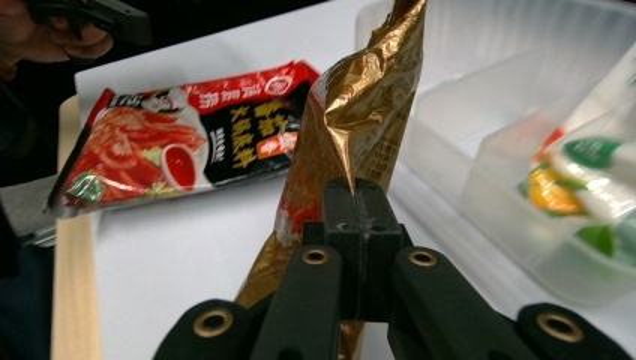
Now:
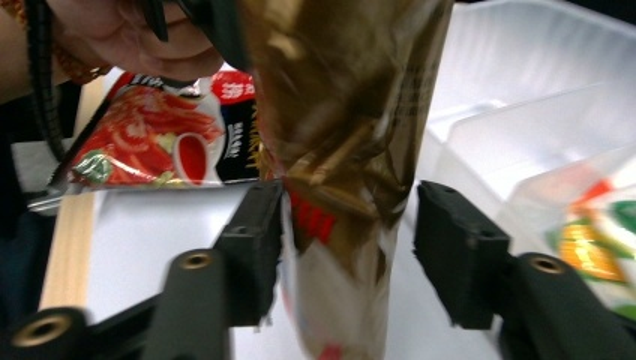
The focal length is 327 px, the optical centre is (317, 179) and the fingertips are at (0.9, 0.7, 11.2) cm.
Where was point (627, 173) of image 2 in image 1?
[577, 117]
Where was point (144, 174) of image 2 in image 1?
[136, 188]
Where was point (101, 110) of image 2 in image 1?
[83, 135]
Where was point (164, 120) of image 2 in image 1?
[147, 136]
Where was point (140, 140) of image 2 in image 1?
[127, 157]
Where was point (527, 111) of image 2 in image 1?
[483, 78]
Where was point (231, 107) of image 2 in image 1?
[210, 115]
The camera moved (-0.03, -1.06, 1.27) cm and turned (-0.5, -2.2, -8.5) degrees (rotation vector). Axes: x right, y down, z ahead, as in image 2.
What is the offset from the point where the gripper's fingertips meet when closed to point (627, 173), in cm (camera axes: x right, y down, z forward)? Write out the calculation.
Same point in image 1: (577, 117)
Lens distortion: small
Corrected for the turn = (577, 117) rotated by (0.5, 2.2, 8.5) degrees = (605, 153)
Shift in x = 605 - 627 = -22 px
Pixels from centre = 605 - 317 = 288 px
Depth = (focal length * move right - pixels from centre * move ahead) / shift = (327 * (-0.03) - 288 * 1.27) / (-22) = (-9.81 - 365.76) / (-22) = -375.57 / (-22) = 17.1 cm
Right of the camera = (x - centre x) * depth / focal length = (627 - 317) * 17.1 / 327 = 16.2 cm
Down from the camera = (y - centre y) * depth / focal length = (173 - 179) * 17.1 / 327 = -0.3 cm
From the fingertips = (right, down, depth) - fingertips = (16.2, -0.3, 17.1) - (0.9, 0.7, 11.2) = (15.3, -1.0, 5.9) cm
Is that point where the fingertips would close? no
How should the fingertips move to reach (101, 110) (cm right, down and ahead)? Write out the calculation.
Same point in image 1: (83, 135)
Lens distortion: small
Corrected for the turn = (83, 135) rotated by (0.5, 2.2, 8.5) degrees = (110, 101)
Shift in x = 110 - 101 = 9 px, too small to triangulate
Estimated depth ~ 25.6 cm
Right of the camera ~ -17.1 cm
Down from the camera ~ -5.5 cm
From the fingertips = (right, down, depth) - fingertips = (-17.1, -5.5, 25.6) - (0.9, 0.7, 11.2) = (-18.0, -6.2, 14.4) cm
Is that point where the fingertips would close? no
